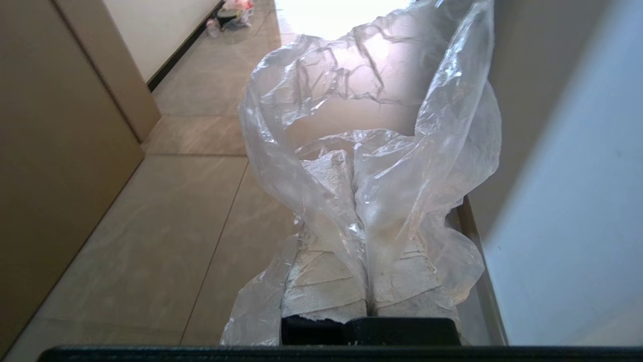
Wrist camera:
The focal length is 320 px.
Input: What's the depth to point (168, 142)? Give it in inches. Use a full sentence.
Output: Point (168, 142) sits 49.8 inches from the camera.
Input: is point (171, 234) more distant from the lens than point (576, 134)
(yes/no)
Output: Yes
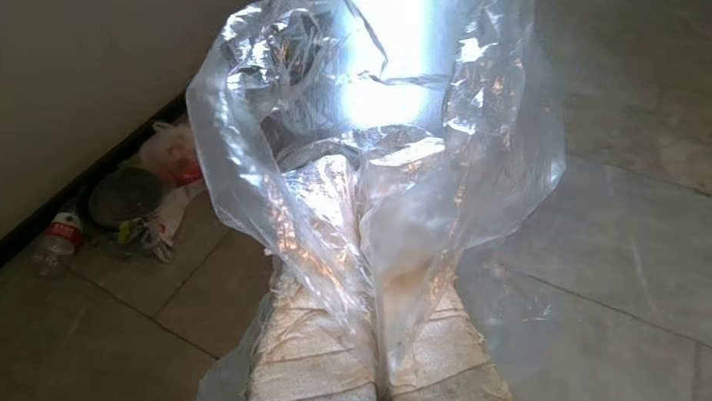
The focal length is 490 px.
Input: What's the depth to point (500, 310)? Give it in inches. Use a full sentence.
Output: Point (500, 310) sits 34.5 inches from the camera.
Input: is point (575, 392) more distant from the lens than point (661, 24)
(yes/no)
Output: No
